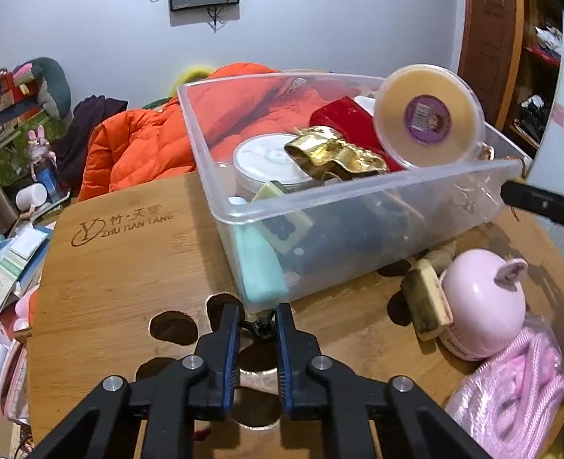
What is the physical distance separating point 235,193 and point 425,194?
128mm

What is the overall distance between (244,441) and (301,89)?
0.247m

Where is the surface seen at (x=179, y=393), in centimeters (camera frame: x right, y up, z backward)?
(-2.6, -4.3, -5.6)

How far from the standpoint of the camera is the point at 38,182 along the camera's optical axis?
2.097 feet

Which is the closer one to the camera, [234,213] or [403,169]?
[234,213]

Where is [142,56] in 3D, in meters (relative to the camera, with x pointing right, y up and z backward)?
(-0.805, 1.069, -1.183)

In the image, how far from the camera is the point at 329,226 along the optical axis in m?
0.098

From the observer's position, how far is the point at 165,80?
134.8 cm

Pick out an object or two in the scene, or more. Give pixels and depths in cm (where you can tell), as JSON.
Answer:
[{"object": "worn tan block", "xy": [429, 307], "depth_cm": 11.5}, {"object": "wooden table", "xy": [121, 268], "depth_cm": 14.1}, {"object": "gold ornament", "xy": [332, 156], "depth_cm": 12.4}, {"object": "pink round gadget", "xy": [482, 307]}]

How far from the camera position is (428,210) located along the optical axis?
0.122m

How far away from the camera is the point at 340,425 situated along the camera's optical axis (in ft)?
0.157

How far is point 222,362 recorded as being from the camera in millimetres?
73

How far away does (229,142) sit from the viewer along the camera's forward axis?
216 mm

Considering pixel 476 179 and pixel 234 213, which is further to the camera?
pixel 476 179

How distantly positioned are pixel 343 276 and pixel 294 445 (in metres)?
0.089

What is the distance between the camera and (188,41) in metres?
1.224

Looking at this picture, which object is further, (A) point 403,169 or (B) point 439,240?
(B) point 439,240

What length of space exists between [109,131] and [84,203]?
7.44 inches
